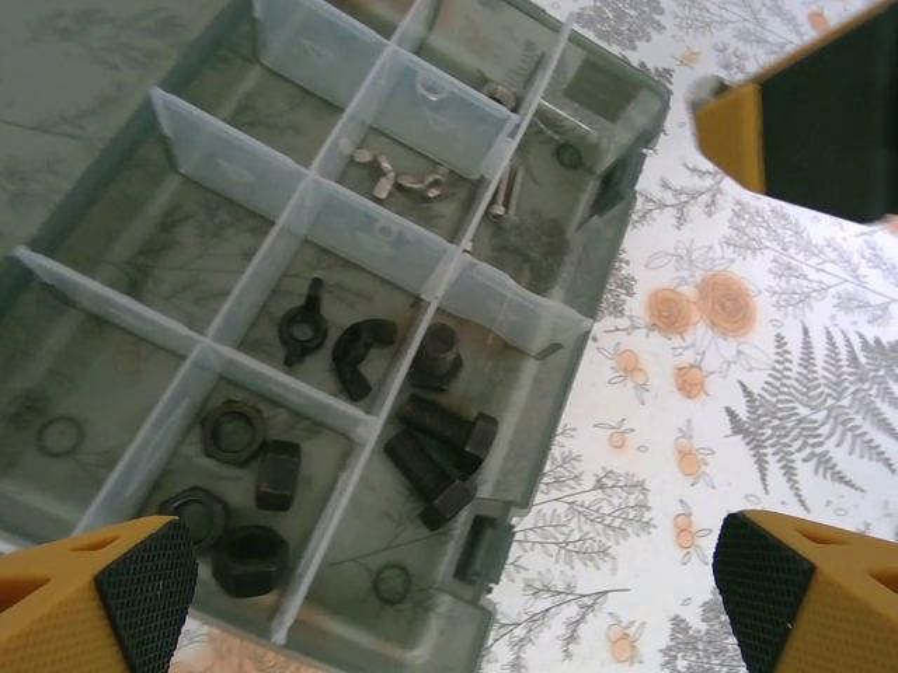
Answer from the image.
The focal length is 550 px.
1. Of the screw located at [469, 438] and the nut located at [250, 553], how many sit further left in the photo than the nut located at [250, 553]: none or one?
none
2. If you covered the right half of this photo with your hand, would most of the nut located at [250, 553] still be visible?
yes
